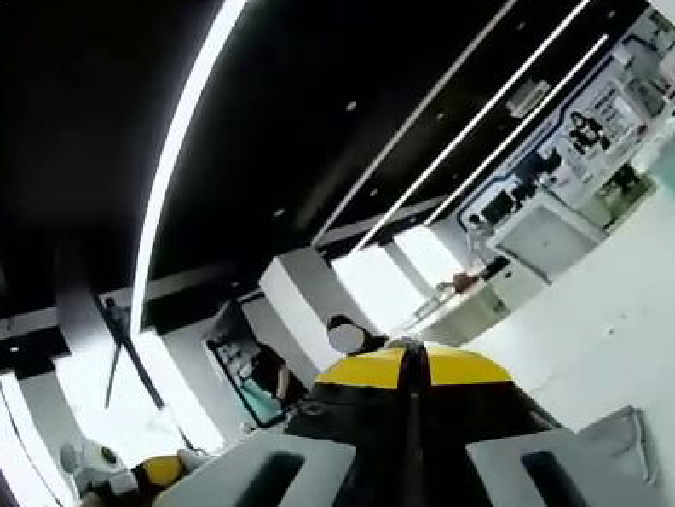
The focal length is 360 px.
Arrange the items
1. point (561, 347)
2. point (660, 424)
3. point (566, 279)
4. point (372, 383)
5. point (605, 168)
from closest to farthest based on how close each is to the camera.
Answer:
1. point (372, 383)
2. point (660, 424)
3. point (561, 347)
4. point (566, 279)
5. point (605, 168)

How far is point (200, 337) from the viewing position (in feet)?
15.62

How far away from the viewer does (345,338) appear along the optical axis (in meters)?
2.56

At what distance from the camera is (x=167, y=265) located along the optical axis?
12.776ft

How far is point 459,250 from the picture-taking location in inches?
210.63

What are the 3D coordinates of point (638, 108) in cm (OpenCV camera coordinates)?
(269.5, -120.8, 221.0)

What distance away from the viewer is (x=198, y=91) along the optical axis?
6.007 ft

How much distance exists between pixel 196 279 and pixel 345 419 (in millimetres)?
4700

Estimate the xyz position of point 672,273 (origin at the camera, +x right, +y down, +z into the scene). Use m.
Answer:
(0.478, 0.060, 0.359)

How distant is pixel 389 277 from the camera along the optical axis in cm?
539.5

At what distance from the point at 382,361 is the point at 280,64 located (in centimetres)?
279.9

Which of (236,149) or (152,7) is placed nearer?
(152,7)

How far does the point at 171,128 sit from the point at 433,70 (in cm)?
276.4

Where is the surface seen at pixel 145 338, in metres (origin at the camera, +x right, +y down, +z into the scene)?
(-2.611, 1.246, 4.300)

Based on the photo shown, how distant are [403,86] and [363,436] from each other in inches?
149.85

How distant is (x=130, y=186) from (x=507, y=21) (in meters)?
4.27

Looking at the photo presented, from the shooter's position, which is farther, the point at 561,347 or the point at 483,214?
the point at 483,214

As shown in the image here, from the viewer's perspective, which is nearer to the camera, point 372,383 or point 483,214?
point 372,383

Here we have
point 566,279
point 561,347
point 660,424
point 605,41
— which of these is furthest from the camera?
point 605,41

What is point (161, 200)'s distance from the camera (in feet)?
8.07

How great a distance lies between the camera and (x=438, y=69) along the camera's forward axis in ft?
11.13

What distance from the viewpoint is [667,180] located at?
0.49 m

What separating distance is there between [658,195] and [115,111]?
2914 mm
